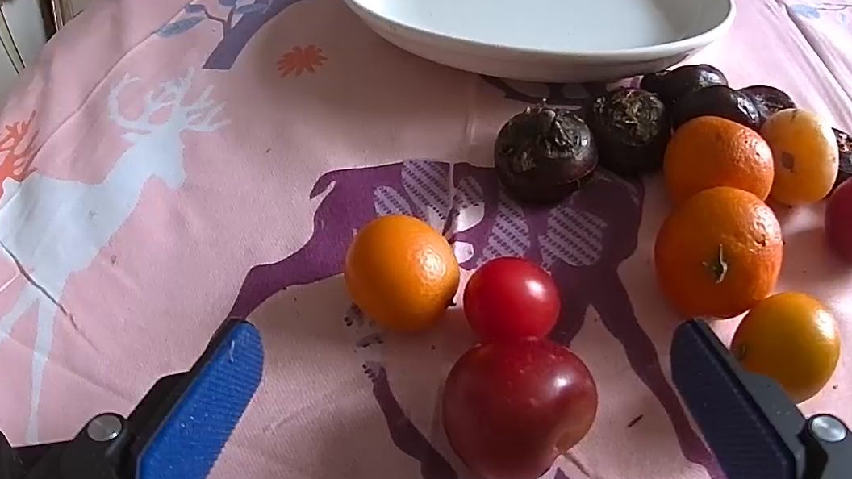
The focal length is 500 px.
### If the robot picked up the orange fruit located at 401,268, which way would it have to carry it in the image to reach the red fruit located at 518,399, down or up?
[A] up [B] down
[B] down

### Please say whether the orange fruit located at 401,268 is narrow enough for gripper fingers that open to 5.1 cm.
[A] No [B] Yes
[B] Yes

